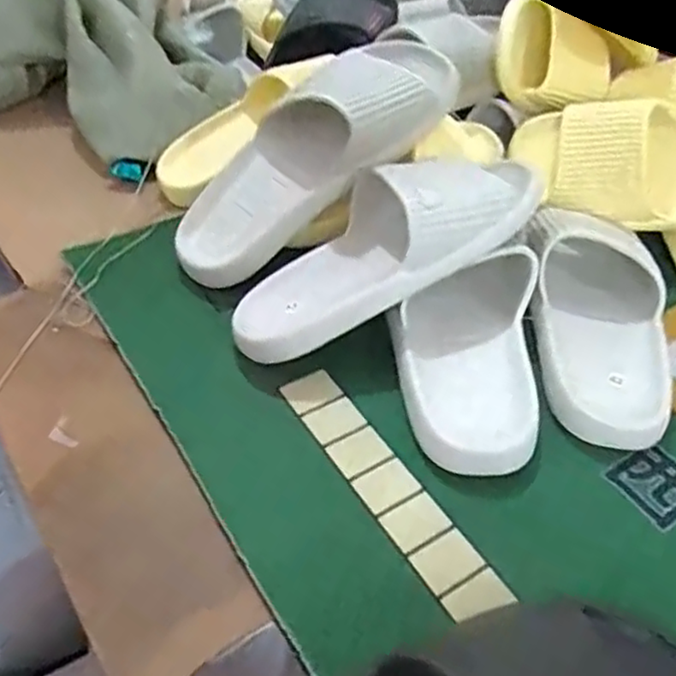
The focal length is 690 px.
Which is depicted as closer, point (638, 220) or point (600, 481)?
point (600, 481)

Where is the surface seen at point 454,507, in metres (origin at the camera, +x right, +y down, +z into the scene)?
(0.075, 0.108, 0.438)

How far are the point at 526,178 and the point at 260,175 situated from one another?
0.717 ft

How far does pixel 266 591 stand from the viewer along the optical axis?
393mm

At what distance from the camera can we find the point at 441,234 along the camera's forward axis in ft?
1.616

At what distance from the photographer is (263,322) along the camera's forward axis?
0.503 meters

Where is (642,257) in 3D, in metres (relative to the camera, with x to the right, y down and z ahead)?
(0.242, -0.064, 0.545)

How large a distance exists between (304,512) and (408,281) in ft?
0.598

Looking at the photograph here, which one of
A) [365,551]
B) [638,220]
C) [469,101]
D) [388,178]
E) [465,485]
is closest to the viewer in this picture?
[365,551]

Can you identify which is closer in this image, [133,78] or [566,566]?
[566,566]

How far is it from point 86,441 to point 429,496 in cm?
22.8

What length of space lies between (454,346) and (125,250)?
0.991 feet

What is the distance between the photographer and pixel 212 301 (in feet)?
1.819

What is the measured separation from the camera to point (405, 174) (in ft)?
1.679

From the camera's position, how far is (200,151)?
697mm

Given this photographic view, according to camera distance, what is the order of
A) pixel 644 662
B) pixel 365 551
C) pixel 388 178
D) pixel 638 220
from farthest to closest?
pixel 638 220, pixel 388 178, pixel 365 551, pixel 644 662

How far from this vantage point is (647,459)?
47.7 cm

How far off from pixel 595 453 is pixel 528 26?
0.409m

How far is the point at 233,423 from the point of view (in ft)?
1.536

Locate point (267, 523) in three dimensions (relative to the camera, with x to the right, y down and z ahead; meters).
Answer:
(-0.043, 0.113, 0.419)

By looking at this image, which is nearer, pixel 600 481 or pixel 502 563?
pixel 502 563

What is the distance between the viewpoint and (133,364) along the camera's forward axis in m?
0.502

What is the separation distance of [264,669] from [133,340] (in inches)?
10.22
